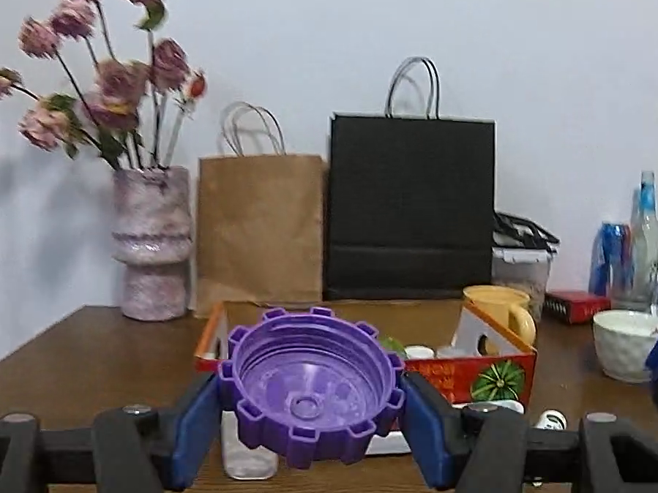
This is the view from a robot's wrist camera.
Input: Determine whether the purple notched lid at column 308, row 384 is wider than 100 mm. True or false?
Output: False
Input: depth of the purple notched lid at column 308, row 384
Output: Approx. 159 mm
